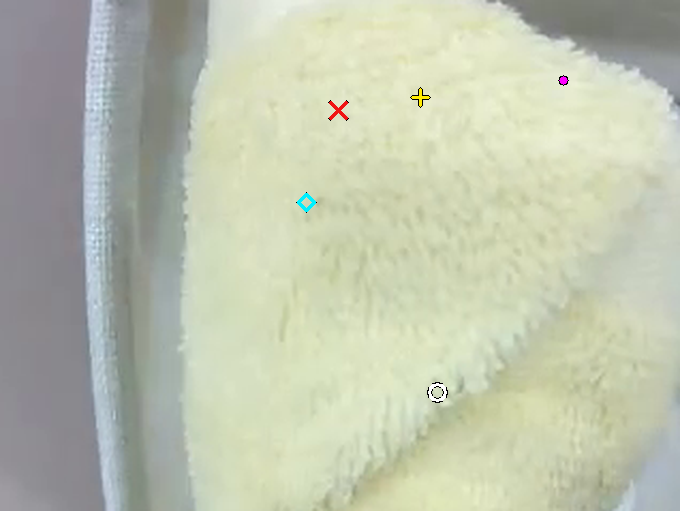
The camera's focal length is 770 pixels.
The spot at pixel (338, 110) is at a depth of 9.6 cm.
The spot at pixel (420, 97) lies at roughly 9.5 cm from the camera.
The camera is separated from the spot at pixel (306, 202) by 9.8 cm.
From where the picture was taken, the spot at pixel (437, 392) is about 9.4 cm away.
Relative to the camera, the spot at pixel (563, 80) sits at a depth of 9.6 cm.
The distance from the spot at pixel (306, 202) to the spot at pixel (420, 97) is 1.9 cm.
